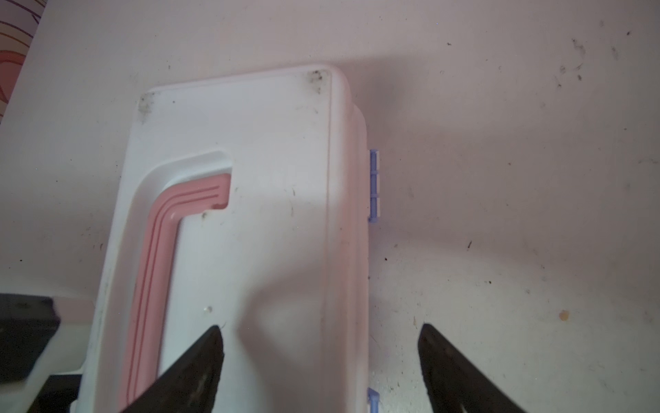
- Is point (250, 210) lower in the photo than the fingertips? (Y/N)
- N
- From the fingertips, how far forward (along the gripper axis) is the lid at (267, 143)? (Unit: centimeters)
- 5.8 cm
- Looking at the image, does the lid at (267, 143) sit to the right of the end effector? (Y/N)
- N
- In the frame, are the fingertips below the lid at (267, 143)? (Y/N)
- Y
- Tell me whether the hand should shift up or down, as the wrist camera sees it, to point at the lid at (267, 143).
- Up
